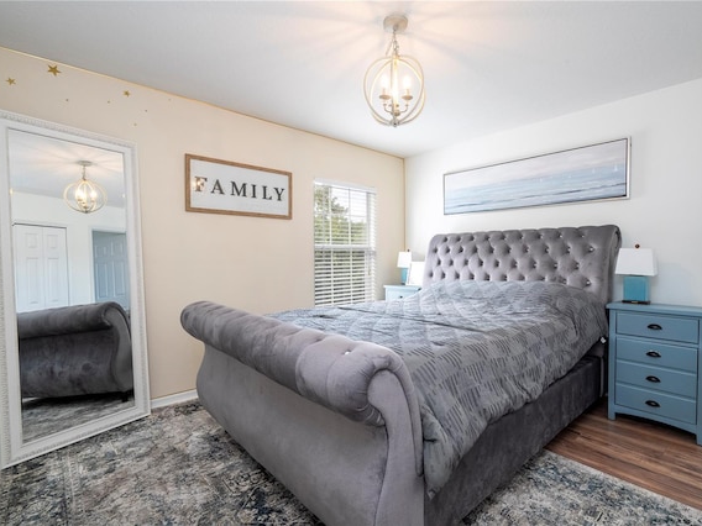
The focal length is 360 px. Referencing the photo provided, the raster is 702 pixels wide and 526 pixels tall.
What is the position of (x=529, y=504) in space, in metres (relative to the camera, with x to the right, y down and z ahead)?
(0.84, 1.13, 1.67)

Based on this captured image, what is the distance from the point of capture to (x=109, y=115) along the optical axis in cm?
273

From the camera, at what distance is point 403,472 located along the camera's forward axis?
3.93ft

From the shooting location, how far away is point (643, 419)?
251cm

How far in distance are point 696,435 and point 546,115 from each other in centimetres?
268

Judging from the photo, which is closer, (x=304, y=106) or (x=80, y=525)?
(x=80, y=525)

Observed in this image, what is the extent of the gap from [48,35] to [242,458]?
274cm

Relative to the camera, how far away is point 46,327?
7.75ft

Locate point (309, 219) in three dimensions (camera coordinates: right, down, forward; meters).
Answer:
(-0.43, -0.47, 3.88)

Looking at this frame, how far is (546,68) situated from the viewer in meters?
2.47

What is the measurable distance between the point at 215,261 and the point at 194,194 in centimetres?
59

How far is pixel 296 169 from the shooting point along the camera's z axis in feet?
12.3

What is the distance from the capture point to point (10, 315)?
220 cm

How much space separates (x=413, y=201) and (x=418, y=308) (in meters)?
2.17

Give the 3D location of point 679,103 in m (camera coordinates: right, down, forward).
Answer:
(2.47, -1.20, 2.64)

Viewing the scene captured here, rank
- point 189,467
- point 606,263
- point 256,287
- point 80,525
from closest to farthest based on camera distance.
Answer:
1. point 80,525
2. point 189,467
3. point 606,263
4. point 256,287

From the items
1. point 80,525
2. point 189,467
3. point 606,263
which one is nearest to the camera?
point 80,525

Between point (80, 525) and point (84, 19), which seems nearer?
point (80, 525)

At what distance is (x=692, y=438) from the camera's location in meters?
2.24

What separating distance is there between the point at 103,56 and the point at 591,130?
3766mm

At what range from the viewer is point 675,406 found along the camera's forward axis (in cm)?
227

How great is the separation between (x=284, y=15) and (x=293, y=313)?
183cm
